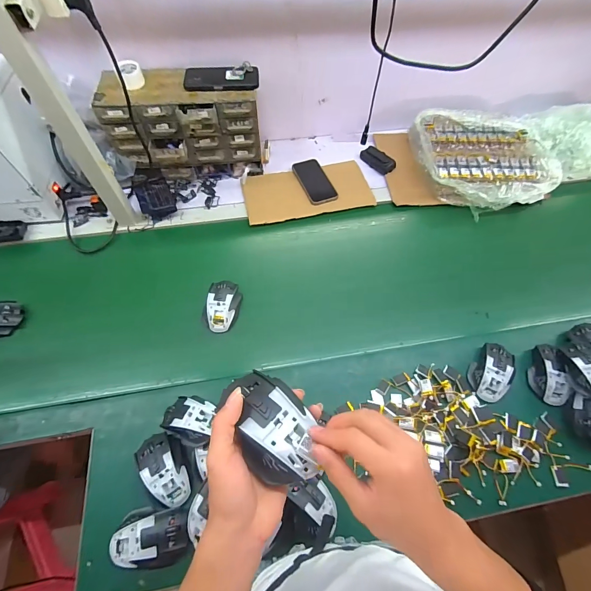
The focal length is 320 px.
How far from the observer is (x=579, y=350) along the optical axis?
61.2 centimetres

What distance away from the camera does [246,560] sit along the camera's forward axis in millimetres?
272

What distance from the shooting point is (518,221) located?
0.92 m

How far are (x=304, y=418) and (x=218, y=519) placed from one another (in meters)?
0.11

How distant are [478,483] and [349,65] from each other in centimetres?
96.9

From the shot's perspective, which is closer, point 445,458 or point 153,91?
point 445,458

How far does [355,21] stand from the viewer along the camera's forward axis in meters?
0.72

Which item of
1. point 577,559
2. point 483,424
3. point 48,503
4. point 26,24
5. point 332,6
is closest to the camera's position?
point 26,24

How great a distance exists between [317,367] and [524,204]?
749 mm

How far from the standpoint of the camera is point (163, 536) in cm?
49.0

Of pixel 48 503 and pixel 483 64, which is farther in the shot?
pixel 48 503

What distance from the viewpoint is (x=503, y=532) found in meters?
1.12

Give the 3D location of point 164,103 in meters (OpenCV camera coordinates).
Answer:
(-0.286, -0.422, 0.707)

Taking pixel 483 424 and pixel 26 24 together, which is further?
pixel 483 424

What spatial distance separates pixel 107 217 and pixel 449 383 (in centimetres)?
88.0

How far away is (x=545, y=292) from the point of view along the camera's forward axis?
84.0cm

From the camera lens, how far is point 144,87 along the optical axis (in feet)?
2.38

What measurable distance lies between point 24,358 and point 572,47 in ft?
5.47

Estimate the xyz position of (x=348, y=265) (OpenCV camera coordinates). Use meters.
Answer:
(0.136, -0.078, 0.818)

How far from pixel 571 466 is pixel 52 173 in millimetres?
1253

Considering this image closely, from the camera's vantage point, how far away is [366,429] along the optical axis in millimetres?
277

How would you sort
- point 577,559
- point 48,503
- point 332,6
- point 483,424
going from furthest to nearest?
point 48,503
point 577,559
point 332,6
point 483,424

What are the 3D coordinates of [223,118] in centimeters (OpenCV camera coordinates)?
(-16.4, -40.6, 73.5)
